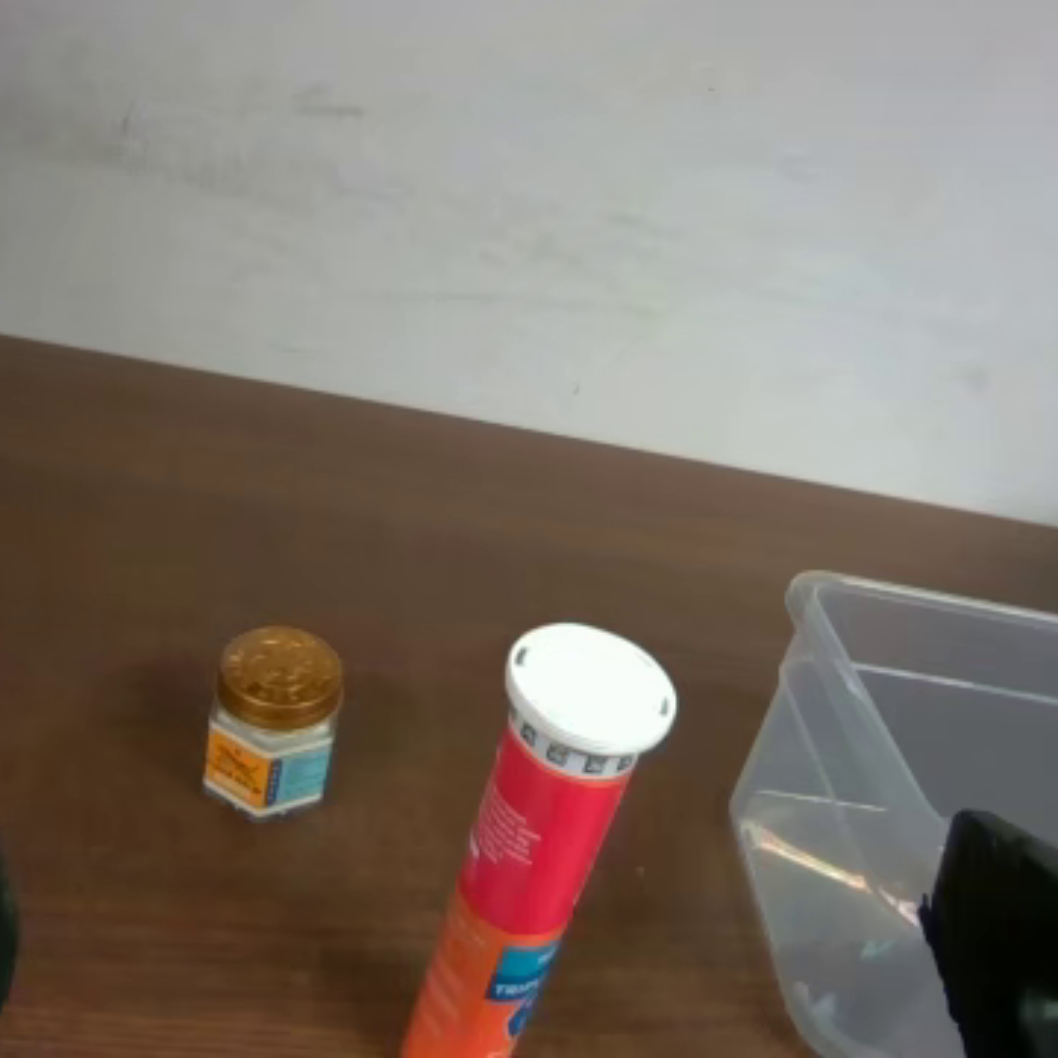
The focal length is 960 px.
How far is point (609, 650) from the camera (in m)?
0.190
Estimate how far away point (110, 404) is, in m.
0.543
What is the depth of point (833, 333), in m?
0.625
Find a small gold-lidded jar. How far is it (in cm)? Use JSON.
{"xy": [280, 665], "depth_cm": 30.0}
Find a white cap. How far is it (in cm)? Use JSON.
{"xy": [586, 686], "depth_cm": 18.1}
